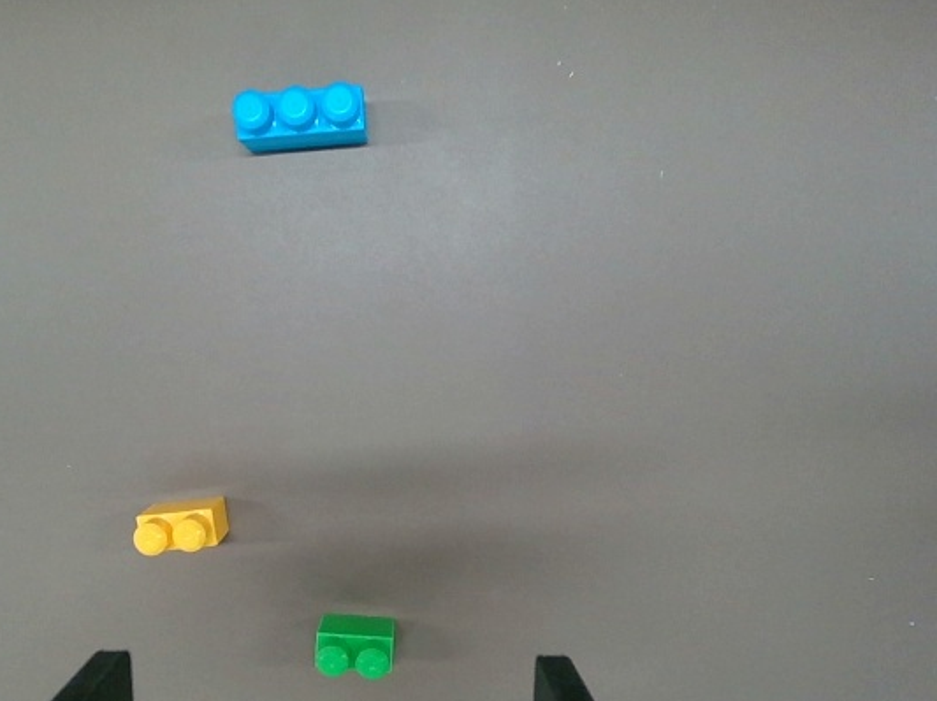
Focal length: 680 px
What depth would a depth sensor at the camera report for the blue three-stud brick at pixel (299,116)? Use a full sentence.
The blue three-stud brick at pixel (299,116) is at a depth of 481 mm.
What depth would a depth sensor at the camera report for the yellow block? Use a full sentence.
The yellow block is at a depth of 523 mm.
What depth would a depth sensor at the camera report for the green two-stud brick at pixel (355,645)? Use a full sentence.
The green two-stud brick at pixel (355,645) is at a depth of 544 mm.
Check whether the width of the green two-stud brick at pixel (355,645) is under 200 mm. Return a boolean.
true
